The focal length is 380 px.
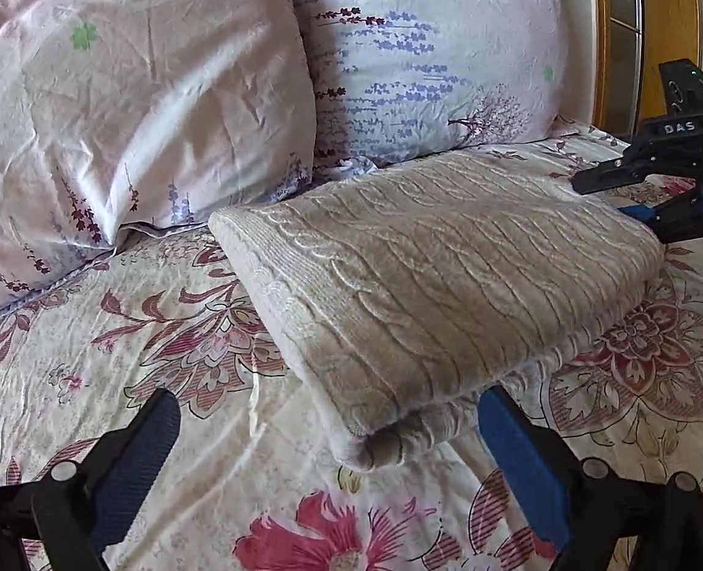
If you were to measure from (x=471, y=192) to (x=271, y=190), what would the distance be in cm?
17.6

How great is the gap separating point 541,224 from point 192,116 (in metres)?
0.253

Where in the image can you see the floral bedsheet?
(162, 380)

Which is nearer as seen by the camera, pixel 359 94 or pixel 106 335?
pixel 106 335

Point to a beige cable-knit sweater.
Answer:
(430, 283)

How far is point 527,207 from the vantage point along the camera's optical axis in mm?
208

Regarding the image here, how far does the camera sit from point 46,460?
0.133 m

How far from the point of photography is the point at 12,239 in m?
0.206

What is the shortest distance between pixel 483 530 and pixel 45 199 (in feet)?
1.133

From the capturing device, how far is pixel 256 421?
155mm

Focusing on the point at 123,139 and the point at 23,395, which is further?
the point at 123,139

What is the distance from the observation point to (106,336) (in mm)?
211

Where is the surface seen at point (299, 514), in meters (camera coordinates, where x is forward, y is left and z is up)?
(0.122, 0.019, -0.087)

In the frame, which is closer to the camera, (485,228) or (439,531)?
(439,531)

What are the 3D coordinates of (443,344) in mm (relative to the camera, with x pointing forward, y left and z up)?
(130, -33, -21)

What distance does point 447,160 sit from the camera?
27.1 centimetres

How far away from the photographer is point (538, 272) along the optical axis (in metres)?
0.160

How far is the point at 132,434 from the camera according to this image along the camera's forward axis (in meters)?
0.077

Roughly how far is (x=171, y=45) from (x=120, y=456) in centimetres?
28.2
